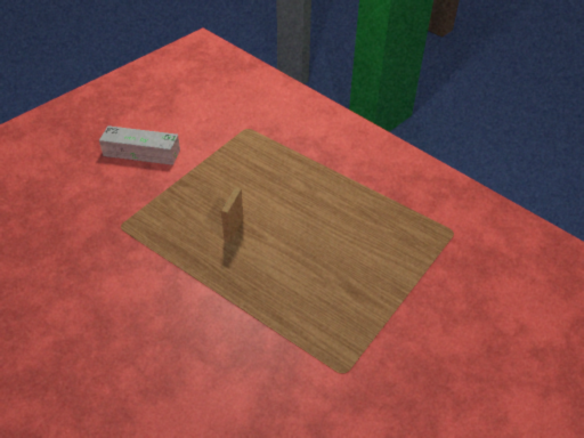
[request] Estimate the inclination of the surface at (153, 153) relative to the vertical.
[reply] Around 1 deg
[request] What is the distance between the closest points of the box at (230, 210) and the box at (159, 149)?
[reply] Around 17 cm
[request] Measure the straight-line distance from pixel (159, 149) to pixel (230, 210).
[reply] Around 22 cm
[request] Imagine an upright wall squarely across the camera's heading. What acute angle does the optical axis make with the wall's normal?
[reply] Around 47 deg
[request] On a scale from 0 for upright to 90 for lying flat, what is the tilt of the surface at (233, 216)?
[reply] Around 0 deg
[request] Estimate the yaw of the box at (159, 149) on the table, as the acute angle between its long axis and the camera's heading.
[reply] Around 81 deg
